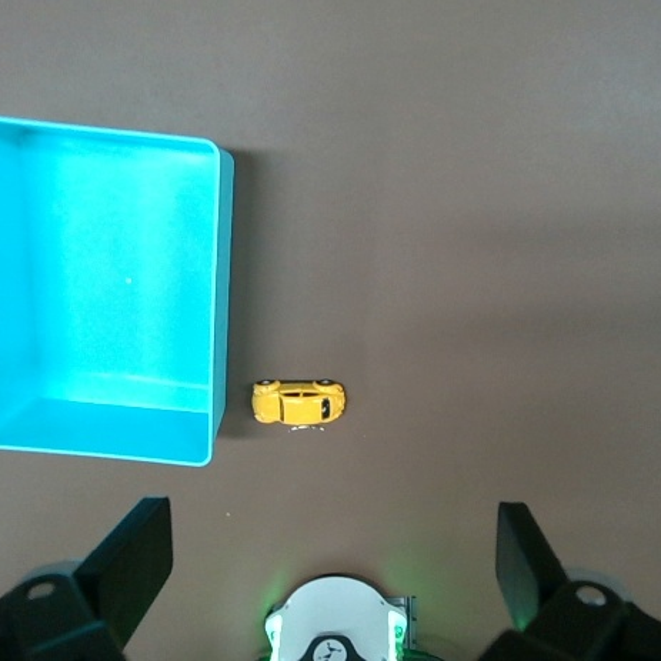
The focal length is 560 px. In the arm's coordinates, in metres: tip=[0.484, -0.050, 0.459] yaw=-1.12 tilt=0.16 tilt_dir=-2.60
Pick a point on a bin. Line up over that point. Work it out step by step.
Bin: at (221, 296)
Spot straight below the gripper: (353, 277)
Error right in the picture: about -0.135 m
Error up in the picture: about -0.007 m
Picture right, in the arm's axes = (cos(yaw), sin(yaw)) = (cos(-1.12), sin(-1.12)) = (0.436, -0.900)
Picture up, in the arm's axes = (-sin(yaw), cos(yaw)) = (0.900, 0.436)
Move = error right * picture right + error up * picture up = -0.135 * (0.436, -0.900) + (-0.007) * (0.900, 0.436) = (-0.065, 0.118) m
Goal = tip + move = (0.484, -0.050) + (-0.065, 0.118) = (0.419, 0.068) m
Length of the move = sqrt((-0.065)^2 + 0.118^2) = 0.135 m
Lined up before moving (within 0.02 m)? 0.135 >= 0.02, so no
